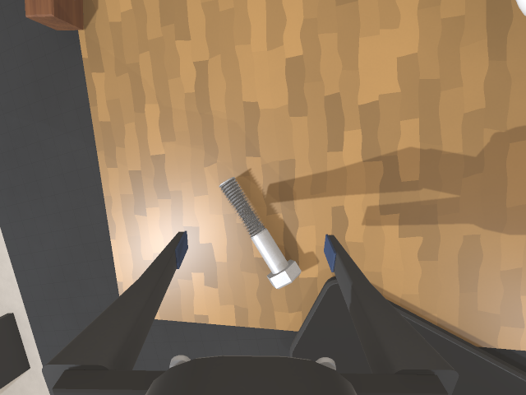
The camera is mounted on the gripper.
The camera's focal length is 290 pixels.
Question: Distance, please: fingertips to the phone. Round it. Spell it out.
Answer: nine centimetres

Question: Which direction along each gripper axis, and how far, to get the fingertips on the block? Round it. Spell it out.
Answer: left thirteen centimetres; up twelve centimetres; forward eight centimetres

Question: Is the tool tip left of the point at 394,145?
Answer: yes

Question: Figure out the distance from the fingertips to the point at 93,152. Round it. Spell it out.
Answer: fifteen centimetres

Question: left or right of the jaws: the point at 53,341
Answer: left

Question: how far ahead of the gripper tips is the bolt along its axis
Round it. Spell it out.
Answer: two centimetres

